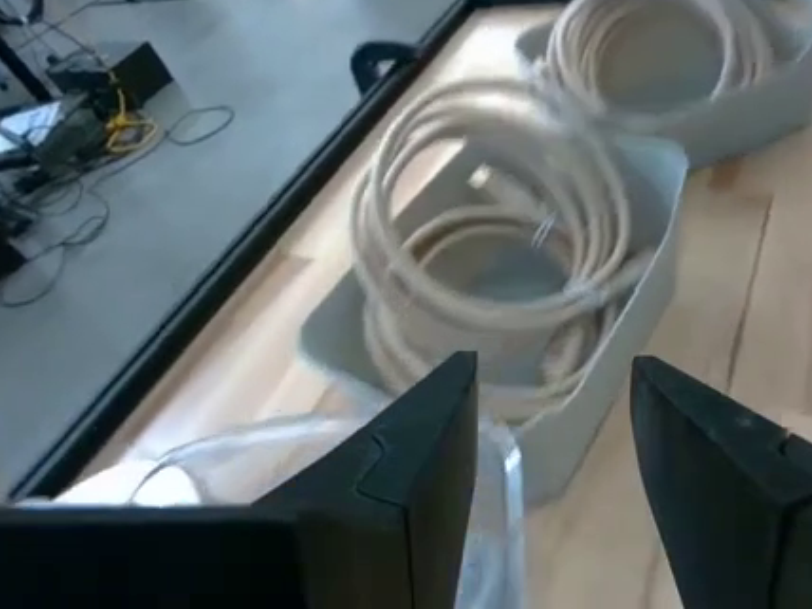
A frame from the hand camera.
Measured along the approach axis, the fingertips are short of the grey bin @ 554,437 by 5.1 inches.
